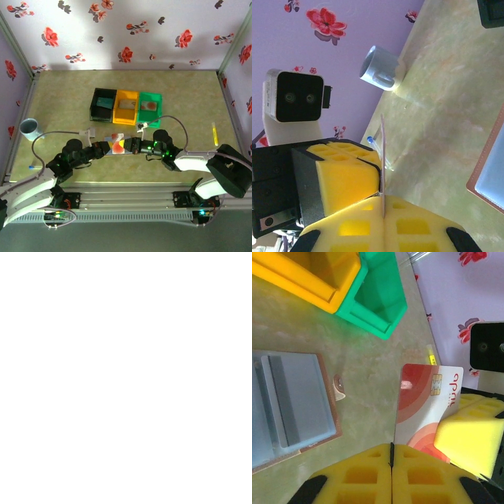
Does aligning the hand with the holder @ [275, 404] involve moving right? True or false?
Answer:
false
